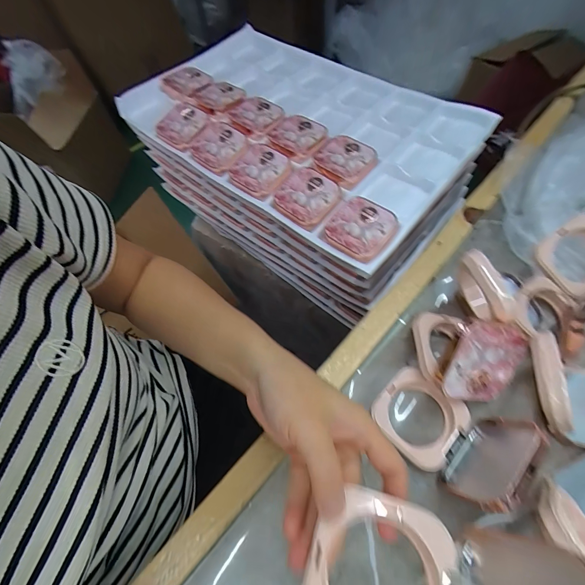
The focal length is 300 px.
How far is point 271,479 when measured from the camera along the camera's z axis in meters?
0.275

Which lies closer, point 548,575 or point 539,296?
point 548,575

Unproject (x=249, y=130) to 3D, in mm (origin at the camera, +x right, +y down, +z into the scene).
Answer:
(-68, -259, 502)

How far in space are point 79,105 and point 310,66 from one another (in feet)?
4.699

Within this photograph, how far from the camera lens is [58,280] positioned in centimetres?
21.3

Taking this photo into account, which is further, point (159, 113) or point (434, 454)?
point (159, 113)

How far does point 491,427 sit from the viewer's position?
0.876 feet

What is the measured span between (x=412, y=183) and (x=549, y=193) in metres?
0.165

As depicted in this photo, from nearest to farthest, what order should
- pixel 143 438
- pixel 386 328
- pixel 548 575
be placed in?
1. pixel 548 575
2. pixel 143 438
3. pixel 386 328

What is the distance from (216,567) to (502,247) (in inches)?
18.77

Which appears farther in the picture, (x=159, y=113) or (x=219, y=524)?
(x=159, y=113)

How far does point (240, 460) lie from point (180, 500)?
0.102 m

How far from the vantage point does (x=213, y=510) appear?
0.247m

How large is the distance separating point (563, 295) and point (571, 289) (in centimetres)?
1.5

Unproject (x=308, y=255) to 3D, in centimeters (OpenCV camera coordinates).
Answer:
(2.5, -5.7, 47.3)

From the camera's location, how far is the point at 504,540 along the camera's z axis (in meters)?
0.178

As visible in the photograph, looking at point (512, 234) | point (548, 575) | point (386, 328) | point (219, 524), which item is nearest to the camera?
point (548, 575)

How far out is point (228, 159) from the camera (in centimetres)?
47.4

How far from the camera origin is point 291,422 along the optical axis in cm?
17.7

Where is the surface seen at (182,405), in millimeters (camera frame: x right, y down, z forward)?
(-128, 132, 343)

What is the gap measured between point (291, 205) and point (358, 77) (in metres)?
0.343

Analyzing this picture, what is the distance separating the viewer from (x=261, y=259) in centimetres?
61.6

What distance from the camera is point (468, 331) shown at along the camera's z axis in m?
0.251
